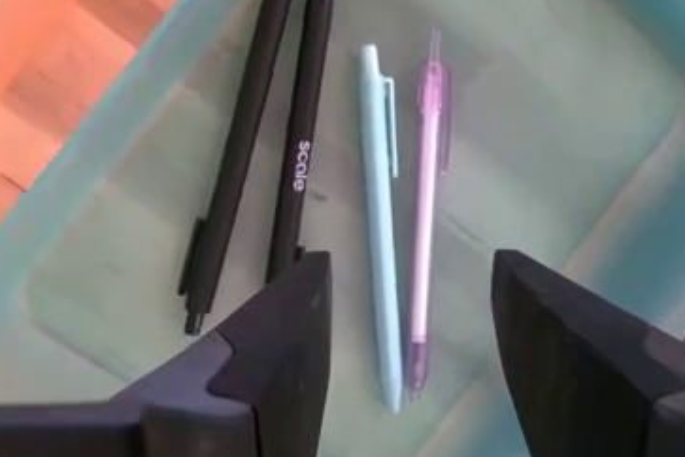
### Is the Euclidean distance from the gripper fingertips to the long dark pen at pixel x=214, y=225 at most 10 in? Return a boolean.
true

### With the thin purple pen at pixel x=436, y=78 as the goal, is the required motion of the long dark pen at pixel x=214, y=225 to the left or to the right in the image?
right

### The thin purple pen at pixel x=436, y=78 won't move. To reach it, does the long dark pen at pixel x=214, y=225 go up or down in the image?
up

